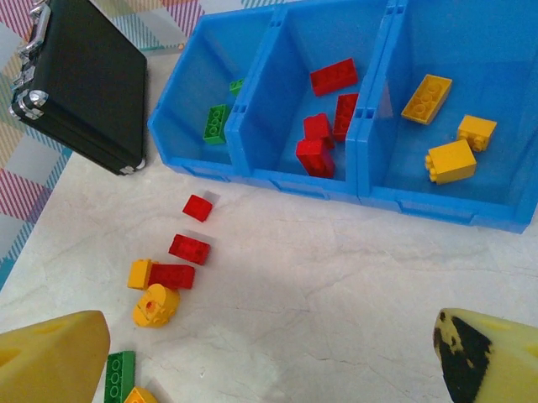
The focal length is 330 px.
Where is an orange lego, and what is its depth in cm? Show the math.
Pixel: (157, 306)
Opposite edges: (146, 326), (166, 287)
Size in the image = √((166 - 146)² + (326 - 287)²) = 44 px
Physical size ≈ 5.7 cm
Depth = focal length × physical size / size in the image = 330 × 5.7 / 44 = 42.8 cm
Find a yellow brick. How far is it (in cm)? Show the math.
Pixel: (475, 129)
Opposite edges: (470, 144), (480, 118)
Size in the image = √((480 - 470)² + (144 - 118)²) = 28 px
Physical size ≈ 2.9 cm
Depth = focal length × physical size / size in the image = 330 × 2.9 / 28 = 34.2 cm
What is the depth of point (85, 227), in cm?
62.0
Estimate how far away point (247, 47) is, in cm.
52.9
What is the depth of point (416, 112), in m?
0.400
